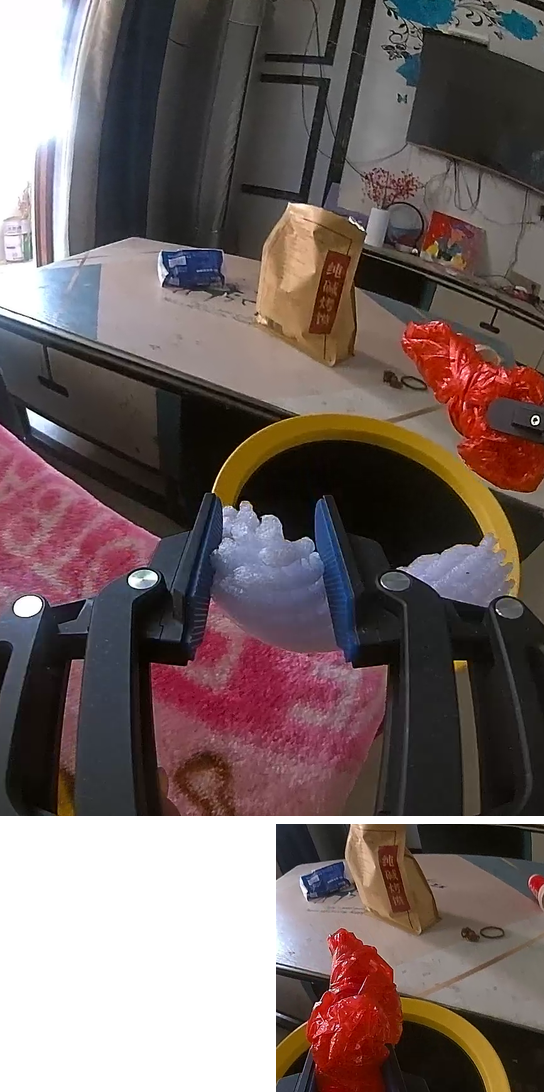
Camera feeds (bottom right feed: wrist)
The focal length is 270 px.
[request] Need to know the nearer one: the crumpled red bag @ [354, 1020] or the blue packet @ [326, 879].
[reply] crumpled red bag
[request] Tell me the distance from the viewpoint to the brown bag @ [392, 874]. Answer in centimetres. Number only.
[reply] 50.0
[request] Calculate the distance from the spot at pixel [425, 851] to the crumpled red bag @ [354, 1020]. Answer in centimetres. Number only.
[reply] 175.0
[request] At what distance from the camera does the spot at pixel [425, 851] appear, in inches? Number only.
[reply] 66.4
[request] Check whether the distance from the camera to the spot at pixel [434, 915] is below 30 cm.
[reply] No.
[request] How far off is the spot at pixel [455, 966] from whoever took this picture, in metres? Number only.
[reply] 0.478
